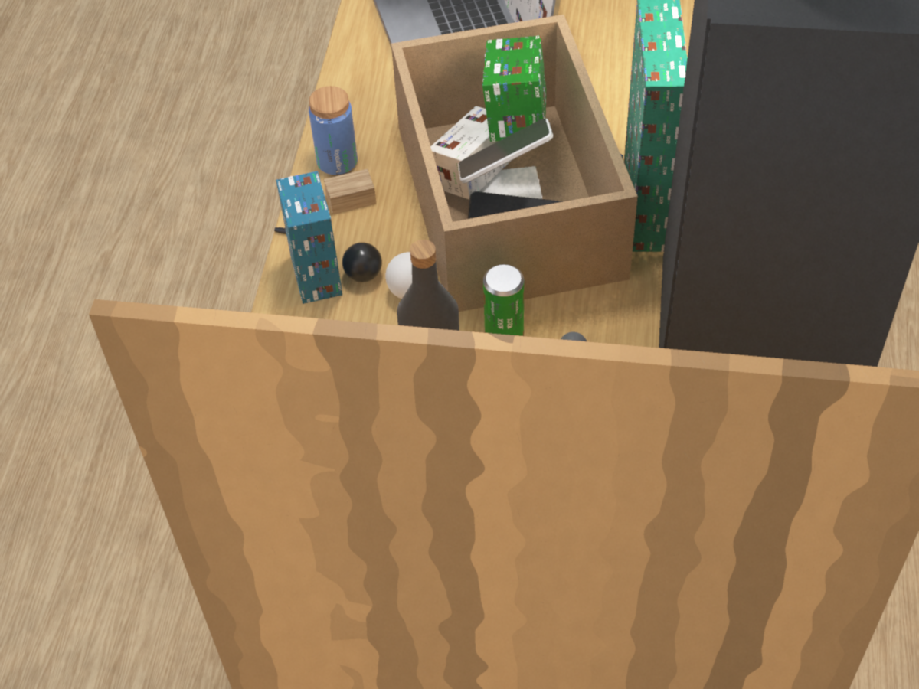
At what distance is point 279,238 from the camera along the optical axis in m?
2.076

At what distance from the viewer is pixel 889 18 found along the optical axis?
4.434 feet

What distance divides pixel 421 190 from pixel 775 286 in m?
0.596

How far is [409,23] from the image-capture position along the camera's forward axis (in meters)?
2.342

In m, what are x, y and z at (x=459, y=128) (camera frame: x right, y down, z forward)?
(0.001, -0.315, 2.069)

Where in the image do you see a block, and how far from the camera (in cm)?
(350, 191), 208.1 cm

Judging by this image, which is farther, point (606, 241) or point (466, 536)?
point (606, 241)

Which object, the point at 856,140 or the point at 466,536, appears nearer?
the point at 856,140

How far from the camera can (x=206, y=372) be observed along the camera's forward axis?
1.464 metres

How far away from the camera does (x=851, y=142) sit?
145.4 centimetres

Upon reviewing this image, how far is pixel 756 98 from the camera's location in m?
1.422

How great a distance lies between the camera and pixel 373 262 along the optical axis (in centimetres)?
198.2

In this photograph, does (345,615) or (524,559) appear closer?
(524,559)

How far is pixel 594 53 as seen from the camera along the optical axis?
2299 mm

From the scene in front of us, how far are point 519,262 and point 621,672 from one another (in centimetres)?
56.5

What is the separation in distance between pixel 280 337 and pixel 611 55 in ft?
3.586

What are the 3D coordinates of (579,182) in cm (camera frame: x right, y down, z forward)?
(17.9, -24.2, 212.1)

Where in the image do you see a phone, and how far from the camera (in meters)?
(505, 150), 1.959 meters

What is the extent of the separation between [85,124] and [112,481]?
100.6cm
